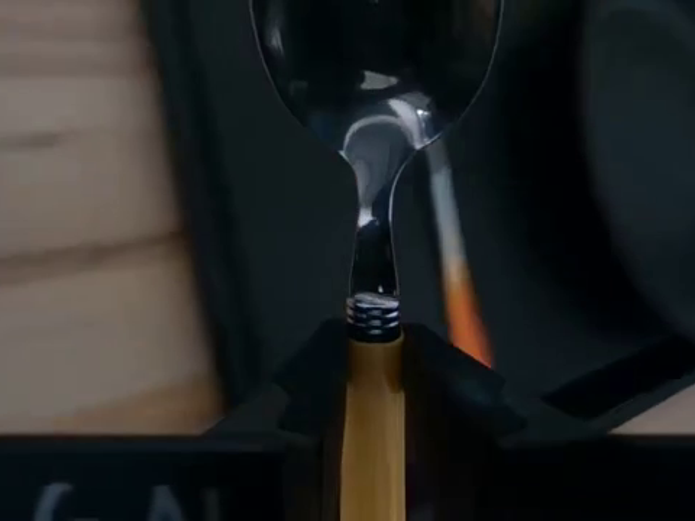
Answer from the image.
Of point [675, 44] and the spoon at pixel [372, 217], the one nearer the lens is the spoon at pixel [372, 217].
The camera is separated from point [377, 181] by 102mm.
The distance from the camera to point [233, 329] is 167mm.
